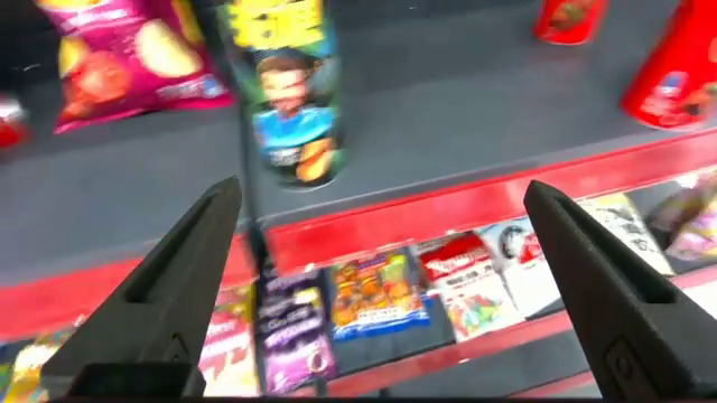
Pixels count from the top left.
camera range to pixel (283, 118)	24 cm
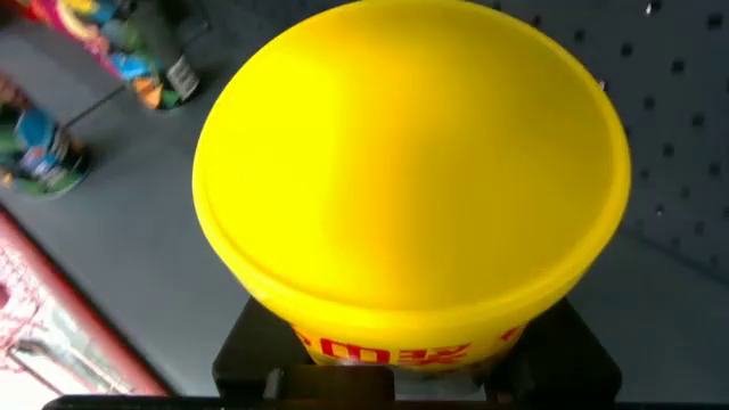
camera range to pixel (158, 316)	28 cm
